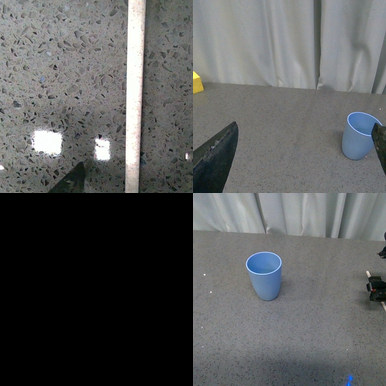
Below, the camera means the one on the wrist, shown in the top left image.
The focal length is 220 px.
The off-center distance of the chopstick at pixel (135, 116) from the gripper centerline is 0.003 m left.
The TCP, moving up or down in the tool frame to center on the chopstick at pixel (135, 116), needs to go 0.023 m up.
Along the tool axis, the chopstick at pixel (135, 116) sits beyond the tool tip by 0.007 m.
